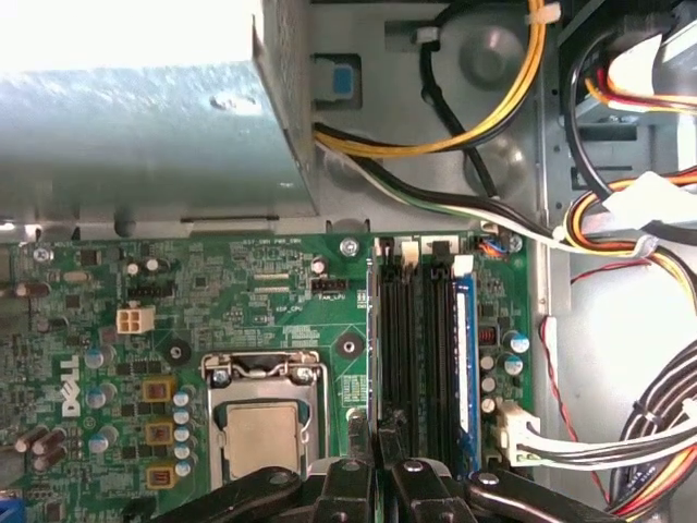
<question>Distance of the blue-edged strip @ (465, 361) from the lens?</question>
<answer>6.5 inches</answer>
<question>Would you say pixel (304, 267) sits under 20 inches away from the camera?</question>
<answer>yes</answer>
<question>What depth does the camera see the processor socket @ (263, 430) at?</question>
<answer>7.2 inches</answer>
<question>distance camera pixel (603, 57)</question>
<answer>5.7 inches</answer>
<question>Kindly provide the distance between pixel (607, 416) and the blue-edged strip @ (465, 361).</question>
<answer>3.8 inches</answer>
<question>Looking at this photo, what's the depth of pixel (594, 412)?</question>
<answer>8.1 inches</answer>
